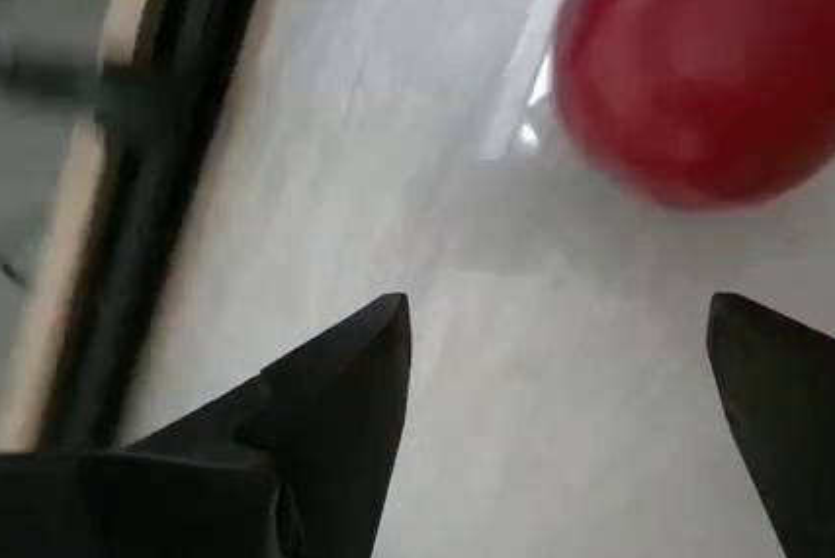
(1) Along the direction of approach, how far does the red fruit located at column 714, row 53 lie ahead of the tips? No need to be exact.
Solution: 3 cm
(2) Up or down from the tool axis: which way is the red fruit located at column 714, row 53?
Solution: Up
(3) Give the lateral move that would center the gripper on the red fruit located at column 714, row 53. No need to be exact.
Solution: Right by 3 cm
